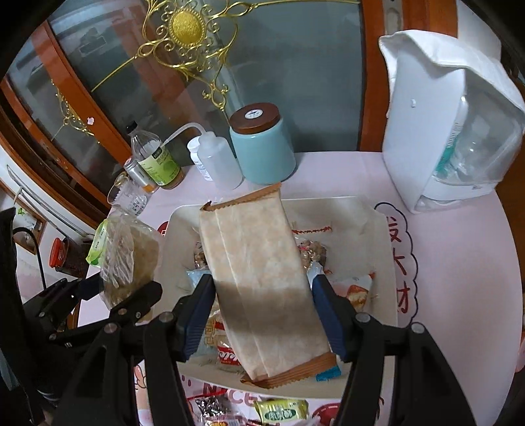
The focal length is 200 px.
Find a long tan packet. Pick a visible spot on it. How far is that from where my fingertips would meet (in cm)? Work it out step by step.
Where the fingertips would meet: at (264, 280), depth ~ 12.9 cm
Long tan packet: at (272, 324), depth ~ 10.3 cm
Ahead = object depth - fingertip depth = 10.3 - 12.9 = -2.6 cm
Right of the fingertips ~ 0.4 cm
Down from the fingertips ~ 1.9 cm
Straight-line distance = sqrt(ahead**2 + right**2 + down**2) = sqrt((-2.6)**2 + 0.4**2 + 1.9**2) = 3.2 cm
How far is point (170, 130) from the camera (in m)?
0.428
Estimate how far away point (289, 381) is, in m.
0.096
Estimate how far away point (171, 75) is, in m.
0.292
